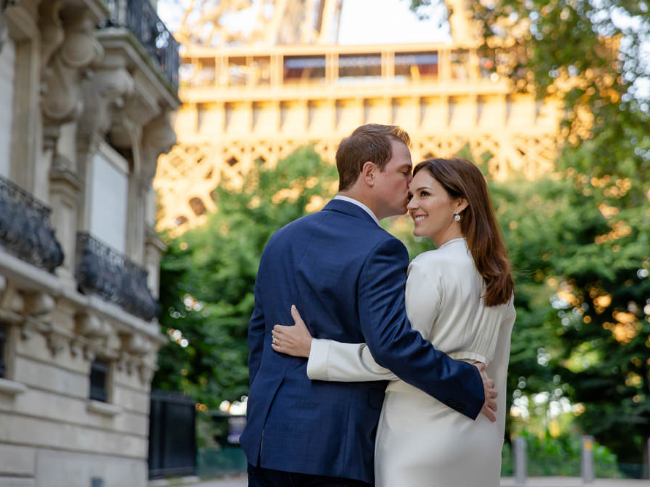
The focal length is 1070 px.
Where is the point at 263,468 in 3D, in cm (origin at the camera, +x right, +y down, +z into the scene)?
(-20, 74, 354)

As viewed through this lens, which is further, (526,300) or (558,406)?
(558,406)

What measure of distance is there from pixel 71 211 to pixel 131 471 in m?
5.11

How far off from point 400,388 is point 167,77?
15.3 metres

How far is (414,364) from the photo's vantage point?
3.29 metres

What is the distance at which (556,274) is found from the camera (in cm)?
3521

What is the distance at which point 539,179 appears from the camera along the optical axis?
121ft

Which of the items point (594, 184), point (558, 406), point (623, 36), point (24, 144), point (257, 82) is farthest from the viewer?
point (257, 82)

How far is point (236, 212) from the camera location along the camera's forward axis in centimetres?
3870

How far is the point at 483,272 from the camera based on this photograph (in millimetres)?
3555

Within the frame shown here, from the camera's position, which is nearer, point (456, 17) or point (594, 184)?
point (594, 184)

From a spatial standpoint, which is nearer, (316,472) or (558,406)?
(316,472)

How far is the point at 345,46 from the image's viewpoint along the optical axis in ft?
219

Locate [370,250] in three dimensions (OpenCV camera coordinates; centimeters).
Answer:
(15, 2, 343)

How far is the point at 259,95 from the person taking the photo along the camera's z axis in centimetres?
6115

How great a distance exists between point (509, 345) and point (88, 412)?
12.6m

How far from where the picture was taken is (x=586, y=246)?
114 feet

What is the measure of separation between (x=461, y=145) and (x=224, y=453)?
16365 millimetres

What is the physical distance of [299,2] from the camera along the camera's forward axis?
261ft

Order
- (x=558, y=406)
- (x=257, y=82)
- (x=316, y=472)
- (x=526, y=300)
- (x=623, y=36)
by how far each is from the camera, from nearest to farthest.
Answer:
1. (x=316, y=472)
2. (x=623, y=36)
3. (x=526, y=300)
4. (x=558, y=406)
5. (x=257, y=82)

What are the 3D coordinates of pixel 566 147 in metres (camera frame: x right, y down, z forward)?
(4.26, -1.69, 18.82)

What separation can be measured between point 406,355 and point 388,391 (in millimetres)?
299

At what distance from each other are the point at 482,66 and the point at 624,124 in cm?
302
